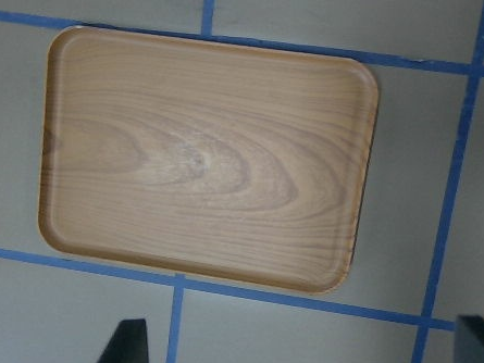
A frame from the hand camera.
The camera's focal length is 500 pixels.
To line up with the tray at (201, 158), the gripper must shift left.
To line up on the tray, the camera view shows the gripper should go up.
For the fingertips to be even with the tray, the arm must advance 12.8 inches.
